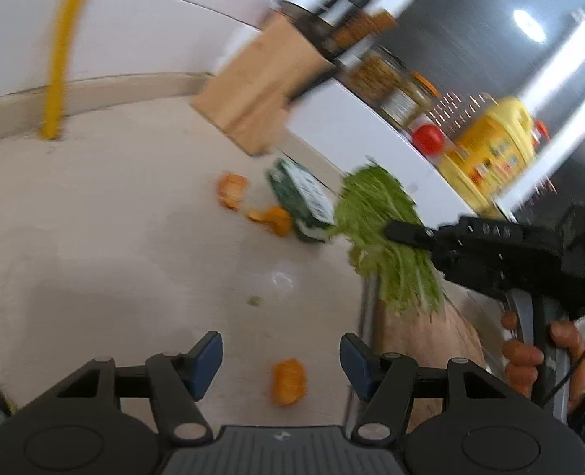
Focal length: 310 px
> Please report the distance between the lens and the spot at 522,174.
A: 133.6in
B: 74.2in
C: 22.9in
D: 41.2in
C: 22.9in
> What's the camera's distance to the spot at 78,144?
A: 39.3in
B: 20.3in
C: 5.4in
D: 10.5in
D: 10.5in
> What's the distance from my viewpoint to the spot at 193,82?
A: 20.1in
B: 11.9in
A: 20.1in
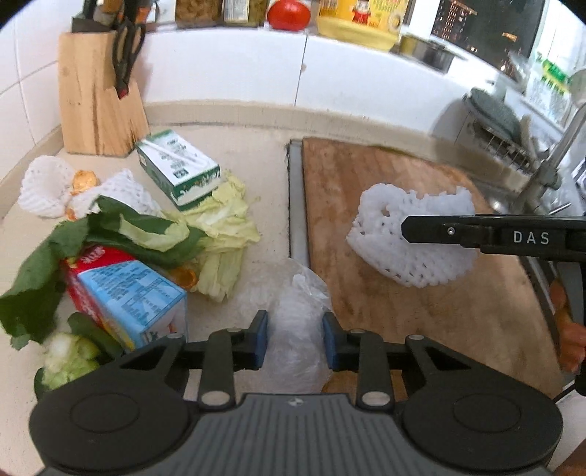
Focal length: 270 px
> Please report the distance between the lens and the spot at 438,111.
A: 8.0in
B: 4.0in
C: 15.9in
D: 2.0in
C: 15.9in
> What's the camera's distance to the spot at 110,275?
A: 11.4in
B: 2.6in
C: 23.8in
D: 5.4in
D: 5.4in
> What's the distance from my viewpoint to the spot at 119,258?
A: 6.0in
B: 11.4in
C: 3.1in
A: 6.0in
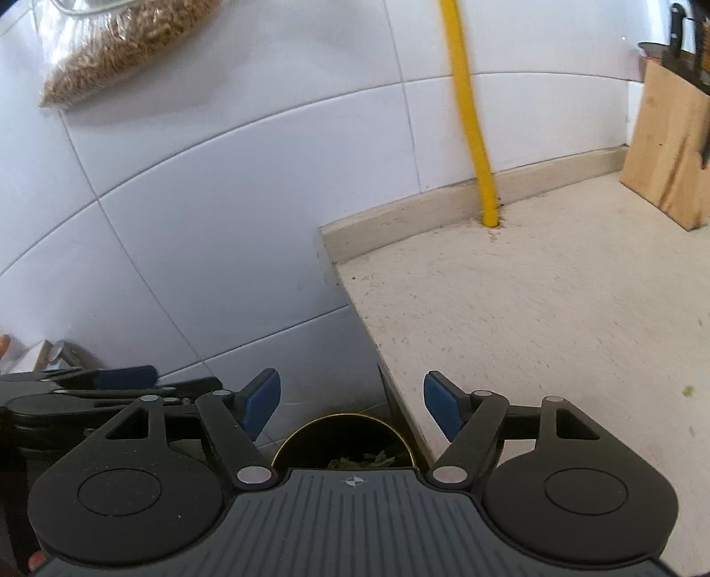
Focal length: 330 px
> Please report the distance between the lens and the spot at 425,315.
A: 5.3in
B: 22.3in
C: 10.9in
C: 10.9in
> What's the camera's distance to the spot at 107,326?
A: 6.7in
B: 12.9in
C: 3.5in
B: 12.9in
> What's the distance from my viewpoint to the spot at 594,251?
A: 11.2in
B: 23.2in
A: 11.2in
